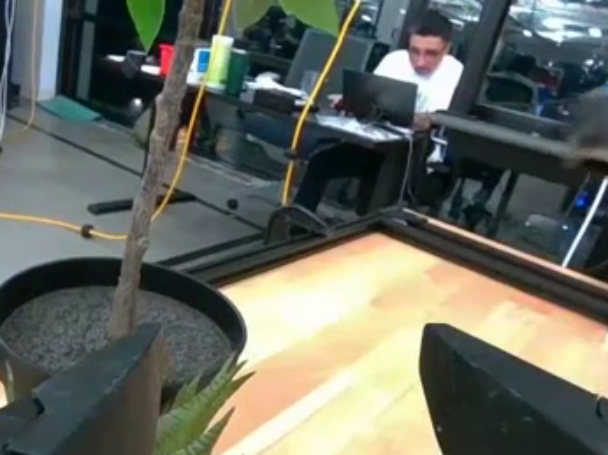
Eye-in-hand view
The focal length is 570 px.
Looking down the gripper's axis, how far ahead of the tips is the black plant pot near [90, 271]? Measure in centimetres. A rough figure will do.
19 centimetres
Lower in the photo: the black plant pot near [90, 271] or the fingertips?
the fingertips
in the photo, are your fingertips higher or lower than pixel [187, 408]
higher
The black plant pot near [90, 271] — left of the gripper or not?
yes
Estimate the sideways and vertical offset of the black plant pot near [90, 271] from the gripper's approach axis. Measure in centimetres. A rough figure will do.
left 9 centimetres and down 6 centimetres
